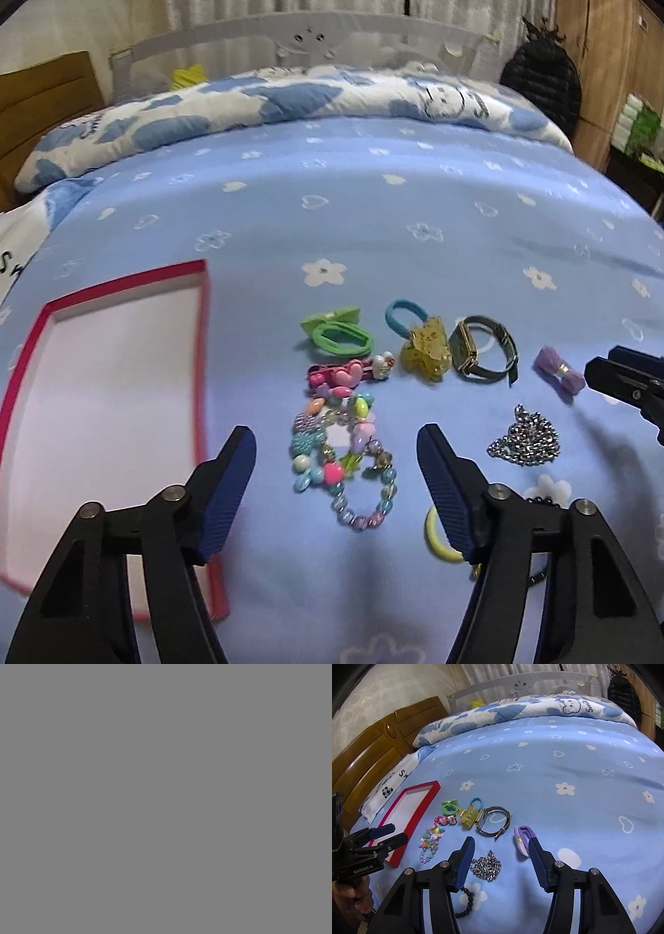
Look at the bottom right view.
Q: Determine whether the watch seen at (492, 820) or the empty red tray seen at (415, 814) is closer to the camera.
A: the watch
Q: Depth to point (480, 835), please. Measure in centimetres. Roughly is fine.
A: 22 centimetres
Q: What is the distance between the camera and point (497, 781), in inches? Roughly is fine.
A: 12 inches
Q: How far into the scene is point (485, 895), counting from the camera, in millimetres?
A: 141 millimetres
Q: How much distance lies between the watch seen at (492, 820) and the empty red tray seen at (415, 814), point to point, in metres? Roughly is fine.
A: 0.21 metres
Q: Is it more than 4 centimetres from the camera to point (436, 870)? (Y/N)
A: Y
